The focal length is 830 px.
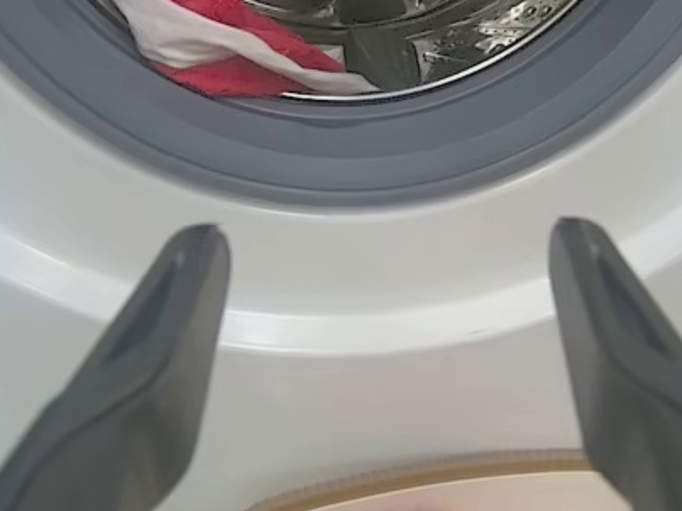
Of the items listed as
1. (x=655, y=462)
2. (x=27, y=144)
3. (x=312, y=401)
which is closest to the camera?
(x=655, y=462)

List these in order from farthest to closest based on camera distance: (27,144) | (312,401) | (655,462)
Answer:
(312,401), (27,144), (655,462)

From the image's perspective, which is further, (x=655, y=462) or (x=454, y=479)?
(x=454, y=479)

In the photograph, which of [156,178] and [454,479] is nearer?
[156,178]

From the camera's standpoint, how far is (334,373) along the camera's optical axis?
0.44 metres

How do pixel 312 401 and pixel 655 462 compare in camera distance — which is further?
pixel 312 401

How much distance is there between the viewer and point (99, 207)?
386 millimetres

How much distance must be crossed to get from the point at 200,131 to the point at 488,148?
5.18 inches

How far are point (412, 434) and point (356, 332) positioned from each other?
8.3 cm

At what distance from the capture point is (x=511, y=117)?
36.8 cm

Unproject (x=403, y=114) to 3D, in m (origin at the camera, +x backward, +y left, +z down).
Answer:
(-0.403, -0.031, -0.069)

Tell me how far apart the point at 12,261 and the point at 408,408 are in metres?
0.22

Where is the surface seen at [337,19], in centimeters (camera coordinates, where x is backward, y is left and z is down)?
(-41.7, 0.1, -12.1)

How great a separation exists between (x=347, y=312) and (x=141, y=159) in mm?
131

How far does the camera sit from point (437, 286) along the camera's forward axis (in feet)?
1.39

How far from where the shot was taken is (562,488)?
1.626ft

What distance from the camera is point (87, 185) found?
14.92 inches

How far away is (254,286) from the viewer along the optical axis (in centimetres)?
42.0

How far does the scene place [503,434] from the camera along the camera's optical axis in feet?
1.58

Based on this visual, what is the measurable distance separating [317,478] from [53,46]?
0.942 ft

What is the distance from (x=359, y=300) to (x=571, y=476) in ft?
0.57

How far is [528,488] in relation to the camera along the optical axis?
49.4 cm

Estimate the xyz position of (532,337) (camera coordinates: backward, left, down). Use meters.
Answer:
(-0.428, -0.099, 0.043)
